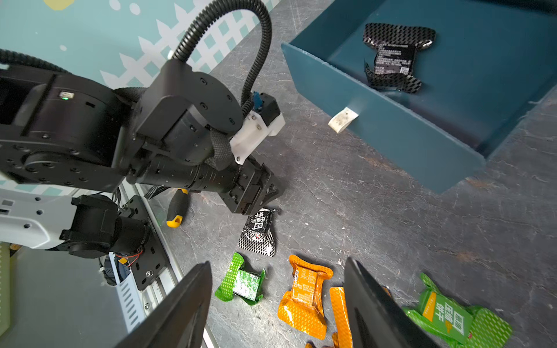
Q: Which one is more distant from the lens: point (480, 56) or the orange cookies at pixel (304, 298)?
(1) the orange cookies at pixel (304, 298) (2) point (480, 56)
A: 1
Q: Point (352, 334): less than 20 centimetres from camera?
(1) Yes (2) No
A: 1
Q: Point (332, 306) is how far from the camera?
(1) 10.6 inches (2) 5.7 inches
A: 1
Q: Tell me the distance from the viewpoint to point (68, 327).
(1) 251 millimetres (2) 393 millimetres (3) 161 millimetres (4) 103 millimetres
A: 2
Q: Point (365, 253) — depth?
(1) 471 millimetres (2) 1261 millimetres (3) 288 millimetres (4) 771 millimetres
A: 3
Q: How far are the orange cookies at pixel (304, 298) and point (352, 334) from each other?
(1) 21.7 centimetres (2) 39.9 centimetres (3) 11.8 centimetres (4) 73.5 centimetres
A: 1
